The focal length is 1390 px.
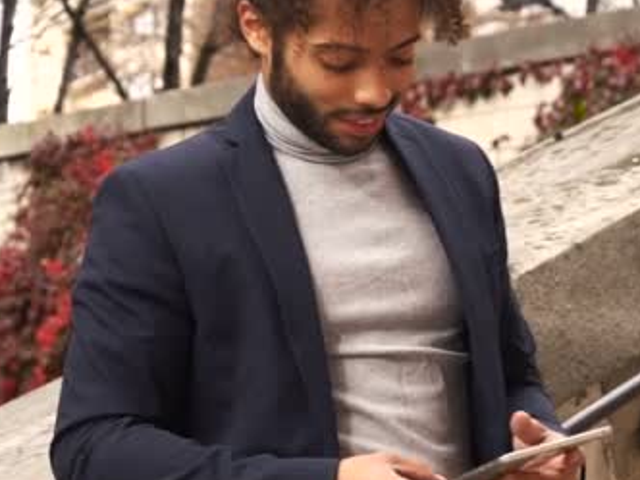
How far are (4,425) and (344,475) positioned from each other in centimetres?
156

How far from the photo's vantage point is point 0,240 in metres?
10.5

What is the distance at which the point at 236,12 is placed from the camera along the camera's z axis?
1.69 m

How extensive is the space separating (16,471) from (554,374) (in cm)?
98

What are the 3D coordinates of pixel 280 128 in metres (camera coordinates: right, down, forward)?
(-0.05, -0.13, 1.64)

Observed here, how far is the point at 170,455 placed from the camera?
1414 mm

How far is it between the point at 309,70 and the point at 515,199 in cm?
172

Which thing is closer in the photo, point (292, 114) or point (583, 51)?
point (292, 114)

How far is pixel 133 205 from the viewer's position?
153 cm

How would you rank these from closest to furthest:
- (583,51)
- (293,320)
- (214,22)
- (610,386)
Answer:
(293,320) < (214,22) < (610,386) < (583,51)

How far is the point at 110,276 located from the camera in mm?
1498

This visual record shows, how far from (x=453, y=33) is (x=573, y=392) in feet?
3.49

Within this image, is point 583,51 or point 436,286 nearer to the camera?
point 436,286

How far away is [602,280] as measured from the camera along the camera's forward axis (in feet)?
8.77

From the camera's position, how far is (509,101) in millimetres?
8428

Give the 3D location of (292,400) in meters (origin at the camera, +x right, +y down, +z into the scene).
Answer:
(-0.03, 0.17, 1.50)

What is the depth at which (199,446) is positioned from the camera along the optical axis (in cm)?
144

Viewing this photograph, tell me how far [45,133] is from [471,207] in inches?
350

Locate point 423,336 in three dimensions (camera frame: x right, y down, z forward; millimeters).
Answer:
(120, 112, 1606)

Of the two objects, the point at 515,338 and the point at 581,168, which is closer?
the point at 515,338

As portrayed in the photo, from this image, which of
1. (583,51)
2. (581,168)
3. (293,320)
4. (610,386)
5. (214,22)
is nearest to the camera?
(293,320)

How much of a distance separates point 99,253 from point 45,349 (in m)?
8.13

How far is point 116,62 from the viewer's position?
27.2m
